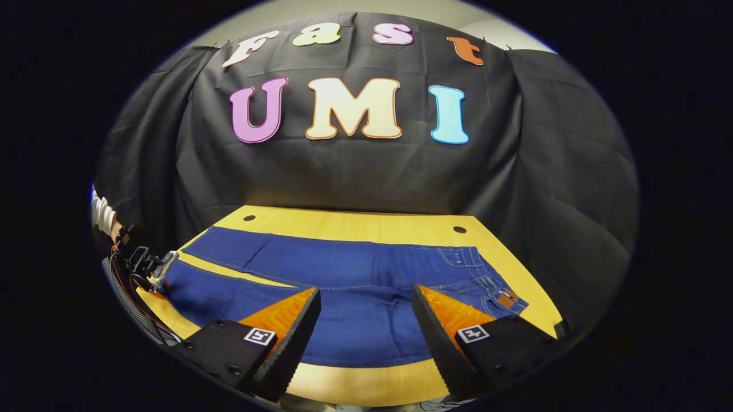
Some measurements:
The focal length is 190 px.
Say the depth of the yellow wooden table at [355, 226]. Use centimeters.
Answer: Around 60 centimeters
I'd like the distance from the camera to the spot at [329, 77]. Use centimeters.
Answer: Around 48 centimeters
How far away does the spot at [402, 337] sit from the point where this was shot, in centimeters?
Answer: Around 23 centimeters
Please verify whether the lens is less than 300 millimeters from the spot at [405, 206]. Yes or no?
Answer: No
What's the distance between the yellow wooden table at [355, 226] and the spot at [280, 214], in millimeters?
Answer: Around 300 millimeters
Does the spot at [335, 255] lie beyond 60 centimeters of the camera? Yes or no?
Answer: No
